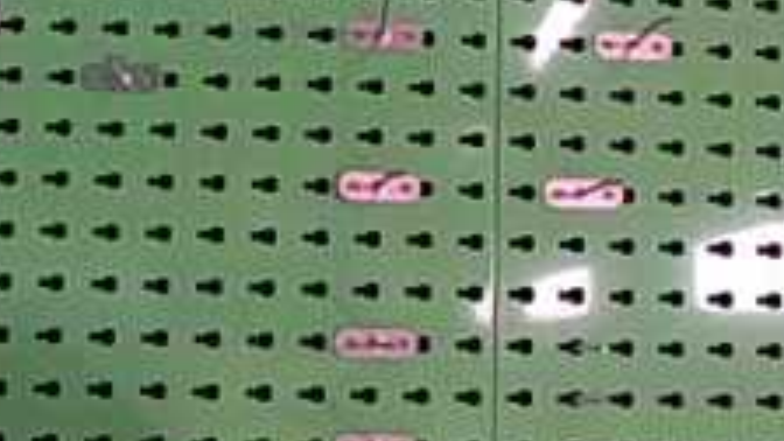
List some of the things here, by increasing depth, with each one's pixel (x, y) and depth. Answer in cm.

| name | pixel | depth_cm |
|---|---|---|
| pink pegboard hook | [358, 344] | 70.6 |
| pink pegboard hook | [355, 187] | 71.3 |
| pink pegboard hook | [561, 194] | 72.0 |
| pink pegboard hook | [404, 36] | 72.3 |
| pink pegboard hook | [614, 47] | 73.1 |

